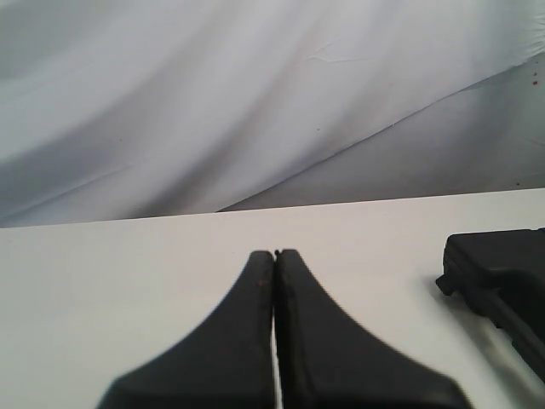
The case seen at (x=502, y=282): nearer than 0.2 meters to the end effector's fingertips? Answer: no
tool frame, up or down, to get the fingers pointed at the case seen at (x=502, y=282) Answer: down
